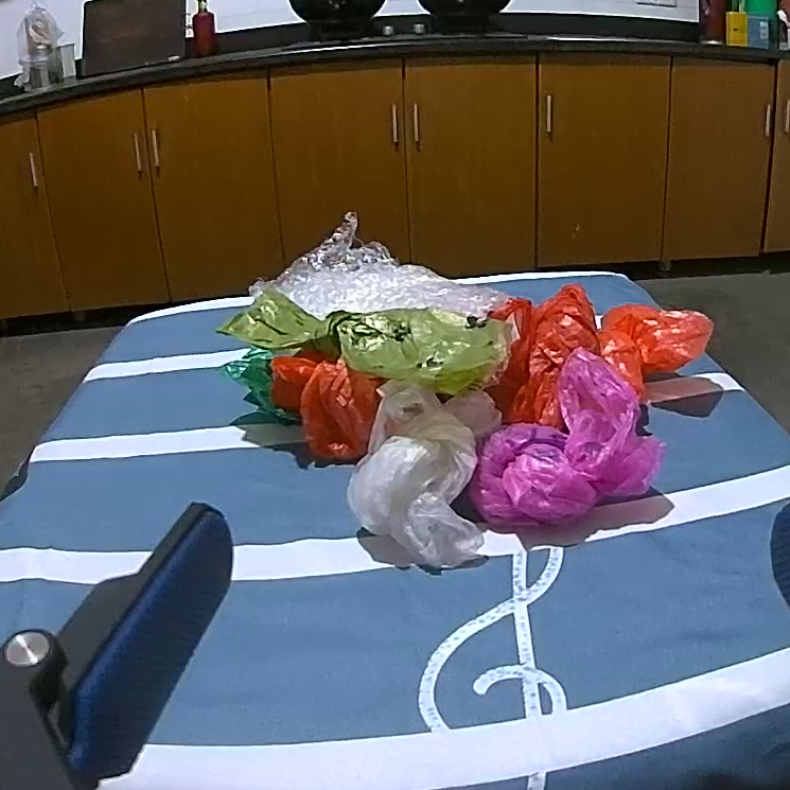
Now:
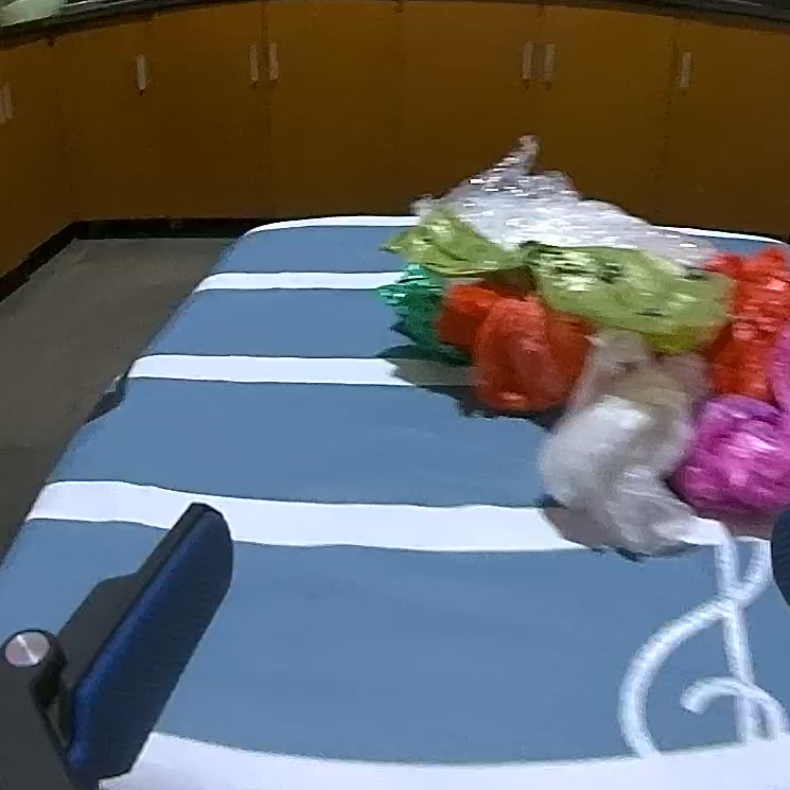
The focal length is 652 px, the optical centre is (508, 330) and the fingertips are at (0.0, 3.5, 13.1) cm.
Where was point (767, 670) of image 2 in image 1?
[551, 657]
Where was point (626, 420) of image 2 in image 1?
[409, 456]
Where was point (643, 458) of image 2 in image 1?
[430, 486]
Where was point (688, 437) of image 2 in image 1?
[472, 465]
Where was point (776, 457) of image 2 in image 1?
[550, 473]
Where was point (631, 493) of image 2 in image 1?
[422, 517]
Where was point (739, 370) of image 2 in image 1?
[534, 401]
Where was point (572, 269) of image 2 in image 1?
[369, 332]
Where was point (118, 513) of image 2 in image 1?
[26, 573]
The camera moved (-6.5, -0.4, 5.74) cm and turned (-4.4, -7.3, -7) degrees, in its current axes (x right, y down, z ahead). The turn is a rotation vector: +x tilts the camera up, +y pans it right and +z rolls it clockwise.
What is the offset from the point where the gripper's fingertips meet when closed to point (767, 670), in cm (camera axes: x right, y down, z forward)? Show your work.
In image 1: (551, 657)
Lens distortion: too large to triangulate
Depth by eye ≈ 21.7 cm
Right of the camera ≈ 10.2 cm
Down from the camera ≈ 13.4 cm
From the fingertips = (right, down, depth) − fingertips = (10.2, 13.4, 21.7) − (0.0, 3.5, 13.1) = (10.2, 9.9, 8.6) cm
If I closed now, would that point be between the fingertips? no
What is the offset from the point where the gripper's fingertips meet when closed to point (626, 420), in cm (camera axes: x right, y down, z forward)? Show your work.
In image 1: (409, 456)
Lens distortion: small
Without the rotation = (409, 456) rotated by (4.4, 7.3, 7) degrees = (482, 396)
Disparity in x = 482 − 626 = -144 px
Pixels from centre = 482 − 508 = -26 px
Depth = (focal length × move right − pixels from centre × move ahead) ÷ disparity = (652 × (-6.5) − (-26) × 5.74) ÷ (-144) = (-4238 − (-149.24)) ÷ (-144) = -4088.76 ÷ (-144) = 28.4 cm
Right of the camera = (x − centre x) × depth ÷ focal length = (626 − 508) × 28.4 ÷ 652 = 5.1 cm
Down from the camera = (y − centre y) × depth ÷ focal length = (420 − 330) × 28.4 ÷ 652 = 3.9 cm
From the fingertips = (right, down, depth) − fingertips = (5.1, 3.9, 28.4) − (0.0, 3.5, 13.1) = (5.1, 0.4, 15.3) cm
If I closed now, would that point be between the fingertips? no
